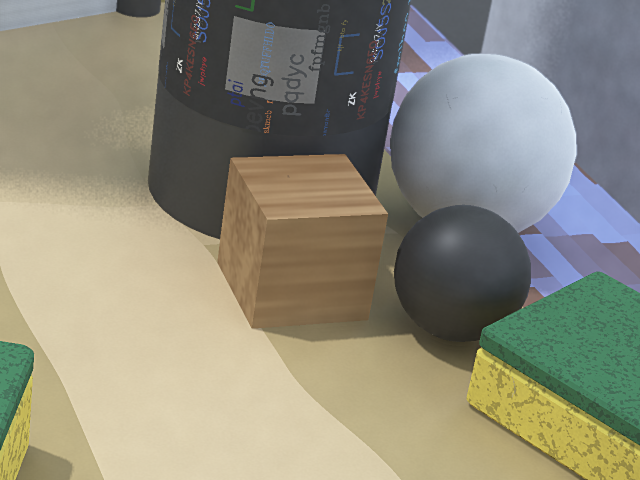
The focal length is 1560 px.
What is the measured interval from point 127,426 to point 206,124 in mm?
112

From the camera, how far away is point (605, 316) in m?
0.43

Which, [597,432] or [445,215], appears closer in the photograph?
[597,432]

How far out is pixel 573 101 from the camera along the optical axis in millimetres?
1076

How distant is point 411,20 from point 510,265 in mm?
262

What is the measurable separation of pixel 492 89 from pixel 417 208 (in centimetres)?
4.7

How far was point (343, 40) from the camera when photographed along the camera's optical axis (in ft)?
1.51

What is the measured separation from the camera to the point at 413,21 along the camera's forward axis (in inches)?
26.74

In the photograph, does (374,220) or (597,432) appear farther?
(374,220)

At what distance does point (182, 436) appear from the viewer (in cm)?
40.3

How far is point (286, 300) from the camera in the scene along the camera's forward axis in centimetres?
44.9

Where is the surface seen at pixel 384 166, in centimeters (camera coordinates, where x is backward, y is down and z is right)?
(-55.2, -2.6, 2.3)

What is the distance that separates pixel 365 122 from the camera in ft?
1.58

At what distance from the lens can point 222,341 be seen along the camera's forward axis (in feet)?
1.45

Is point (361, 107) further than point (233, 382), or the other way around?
point (361, 107)

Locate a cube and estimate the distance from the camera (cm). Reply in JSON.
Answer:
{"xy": [300, 240], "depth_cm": 44.0}

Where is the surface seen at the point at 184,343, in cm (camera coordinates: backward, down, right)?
(-43.9, 2.9, -3.8)

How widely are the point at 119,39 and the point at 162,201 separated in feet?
0.44
